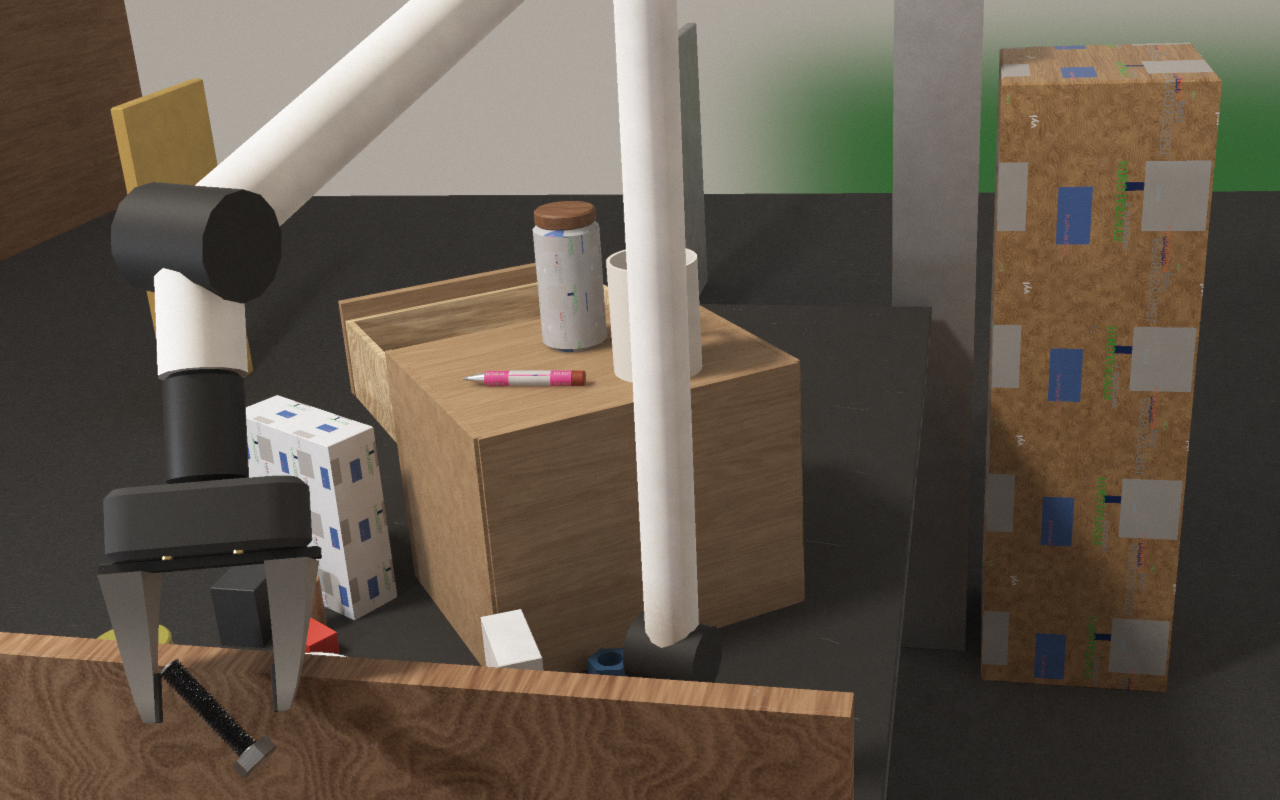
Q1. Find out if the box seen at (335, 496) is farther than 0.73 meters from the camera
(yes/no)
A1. yes

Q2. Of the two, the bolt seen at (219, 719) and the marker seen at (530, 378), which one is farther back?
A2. the marker

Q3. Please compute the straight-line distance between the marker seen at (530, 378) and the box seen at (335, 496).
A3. 0.25 meters

